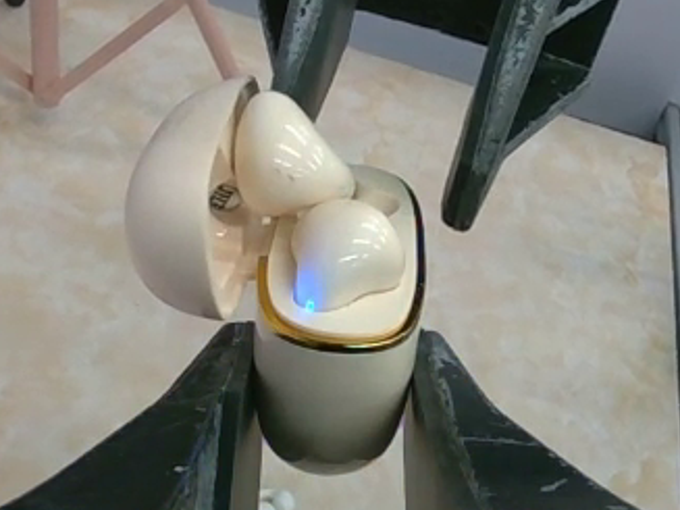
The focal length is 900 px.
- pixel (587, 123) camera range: 83.1 cm.
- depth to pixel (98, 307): 57.3 cm.
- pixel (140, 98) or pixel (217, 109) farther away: Pixel (140, 98).
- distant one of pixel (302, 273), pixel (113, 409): Pixel (113, 409).
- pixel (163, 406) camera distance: 11.1 cm.
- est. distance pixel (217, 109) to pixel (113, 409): 43.0 cm.
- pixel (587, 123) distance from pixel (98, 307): 48.6 cm.
